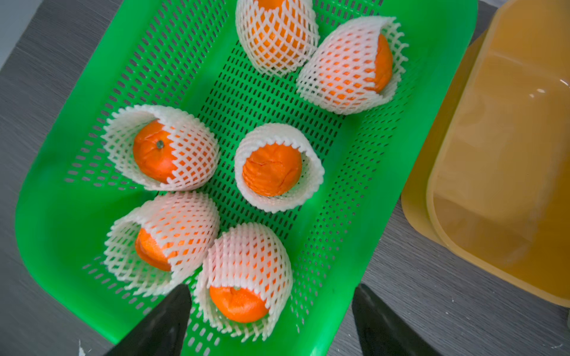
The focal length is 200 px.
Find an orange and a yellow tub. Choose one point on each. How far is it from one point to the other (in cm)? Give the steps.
Orange: at (274, 165), depth ≈ 17.4 cm
Yellow tub: at (485, 194), depth ≈ 22.6 cm
Difference across the image ≈ 24.3 cm
Depth difference = 22.6 - 17.4 = 5.2 cm
Distance = √(difference across the image² + depth difference²) = √(24.3² + 5.2²) = 24.9 cm
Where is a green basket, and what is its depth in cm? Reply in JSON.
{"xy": [169, 57], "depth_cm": 20.9}
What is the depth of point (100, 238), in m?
0.184
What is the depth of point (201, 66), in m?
0.243
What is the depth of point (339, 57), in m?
0.177
